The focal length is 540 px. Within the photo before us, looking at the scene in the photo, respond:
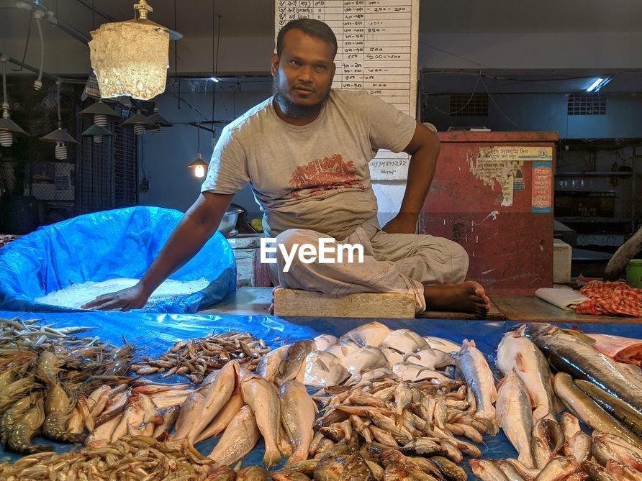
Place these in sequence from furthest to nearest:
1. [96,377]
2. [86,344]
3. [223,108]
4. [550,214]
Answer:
1. [223,108]
2. [550,214]
3. [86,344]
4. [96,377]

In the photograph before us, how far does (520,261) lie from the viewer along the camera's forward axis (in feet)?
15.3

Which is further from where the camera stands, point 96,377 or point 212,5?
point 212,5

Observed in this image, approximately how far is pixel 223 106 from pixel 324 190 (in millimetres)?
12071

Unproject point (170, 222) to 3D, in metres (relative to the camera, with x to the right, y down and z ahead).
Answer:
(-1.62, -0.19, 6.01)

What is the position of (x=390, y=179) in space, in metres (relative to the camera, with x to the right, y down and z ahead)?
(0.62, -0.54, 4.71)

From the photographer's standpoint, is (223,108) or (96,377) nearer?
(96,377)

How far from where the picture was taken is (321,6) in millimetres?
4724

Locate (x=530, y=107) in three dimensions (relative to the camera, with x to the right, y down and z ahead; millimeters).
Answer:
(5182, -3302, 12908)

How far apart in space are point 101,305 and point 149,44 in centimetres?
177

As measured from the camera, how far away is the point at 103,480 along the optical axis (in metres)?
1.45

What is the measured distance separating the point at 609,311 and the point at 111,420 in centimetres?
314

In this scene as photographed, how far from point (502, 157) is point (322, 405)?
3.42m

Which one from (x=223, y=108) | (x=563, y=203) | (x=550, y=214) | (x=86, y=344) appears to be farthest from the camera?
(x=223, y=108)

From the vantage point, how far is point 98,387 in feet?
7.06

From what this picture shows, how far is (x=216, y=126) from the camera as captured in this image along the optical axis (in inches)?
589

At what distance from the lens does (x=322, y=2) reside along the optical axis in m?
4.72

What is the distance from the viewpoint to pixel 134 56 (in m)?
3.00

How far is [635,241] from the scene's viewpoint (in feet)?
15.3

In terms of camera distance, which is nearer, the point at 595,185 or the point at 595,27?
the point at 595,27

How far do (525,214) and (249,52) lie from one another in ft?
27.4

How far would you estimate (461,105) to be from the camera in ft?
41.7

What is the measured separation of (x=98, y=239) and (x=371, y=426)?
4.98 m
